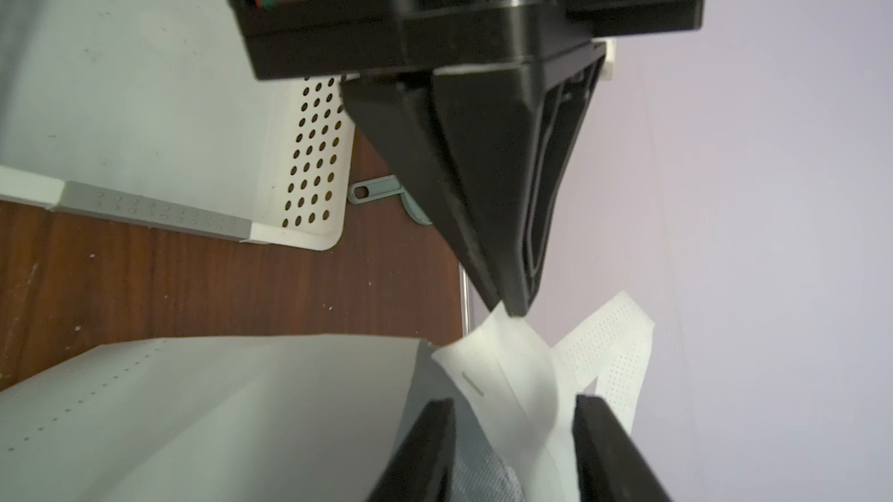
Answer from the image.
Which way should the end effector shift to line up with the white basket at (139, 129), left or right? Use a full sentence.
To grasp the white basket at (139, 129), the jaws have to slide left.

how far do I still have to push forward to be even with the white basket at (139, 129)
(in millimetres) Use a full sentence.
In the gripper's forward direction, the gap from the tips to the white basket at (139, 129) measures 203 millimetres.

